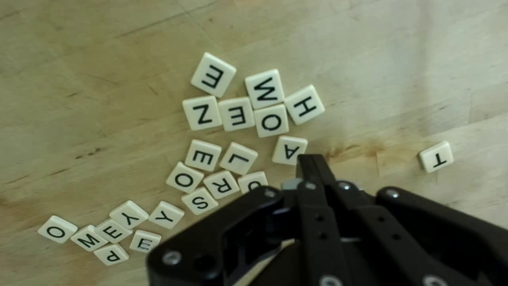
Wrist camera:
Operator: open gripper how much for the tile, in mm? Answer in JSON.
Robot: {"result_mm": 19}
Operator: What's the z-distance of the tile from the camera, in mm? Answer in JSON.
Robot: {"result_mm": 185}
